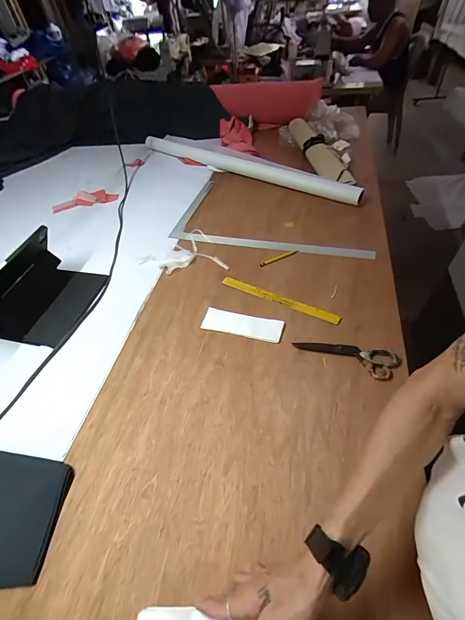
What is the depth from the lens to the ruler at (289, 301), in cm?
76.3
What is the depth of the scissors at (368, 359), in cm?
63.4
